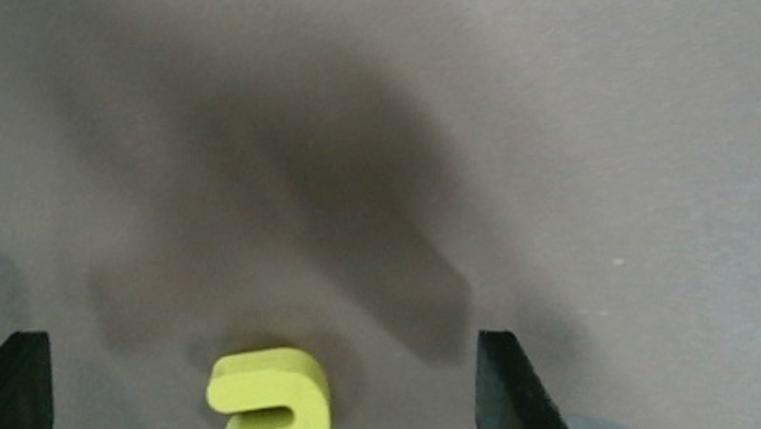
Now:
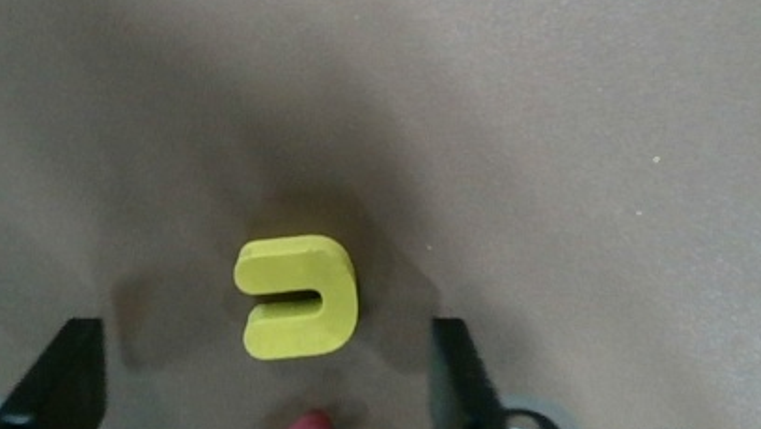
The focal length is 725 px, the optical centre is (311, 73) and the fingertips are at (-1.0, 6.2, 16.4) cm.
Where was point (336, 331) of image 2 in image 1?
out of view
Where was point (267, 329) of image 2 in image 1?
out of view
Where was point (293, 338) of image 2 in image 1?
out of view
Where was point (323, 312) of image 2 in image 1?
[296, 426]
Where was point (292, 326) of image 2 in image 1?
out of view
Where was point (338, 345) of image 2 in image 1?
out of view
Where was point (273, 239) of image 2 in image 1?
[245, 354]
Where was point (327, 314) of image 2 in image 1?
[300, 427]
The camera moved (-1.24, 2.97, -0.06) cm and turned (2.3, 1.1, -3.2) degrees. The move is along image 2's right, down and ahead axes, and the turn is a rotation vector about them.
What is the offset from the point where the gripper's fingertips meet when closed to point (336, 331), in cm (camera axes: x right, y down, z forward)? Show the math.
Same point in image 1: out of view, so can't triangulate
Depth by eye ≈ 14.5 cm
Right of the camera = (x − centre x) × depth ÷ focal length = (336 − 311) × 14.5 ÷ 725 = 0.5 cm
Down from the camera = (y − centre y) × depth ÷ focal length = (331 − 73) × 14.5 ÷ 725 = 5.2 cm
From the fingertips = (right, down, depth) − fingertips = (0.5, 5.2, 14.5) − (-1.0, 6.2, 16.4) = (1.5, -1.0, -1.9) cm
If I closed now, would that point be between the fingertips? maybe
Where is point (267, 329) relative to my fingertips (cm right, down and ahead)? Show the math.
Same point in image 1: out of view, so can't triangulate
Depth by eye ≈ 14.6 cm
Right of the camera = (x − centre x) × depth ÷ focal length = (267 − 311) × 14.6 ÷ 725 = -0.9 cm
Down from the camera = (y − centre y) × depth ÷ focal length = (329 − 73) × 14.6 ÷ 725 = 5.2 cm
From the fingertips = (right, down, depth) − fingertips = (-0.9, 5.2, 14.6) − (-1.0, 6.2, 16.4) = (0.1, -1.0, -1.8) cm
If I closed now, would that point be between the fingertips? maybe
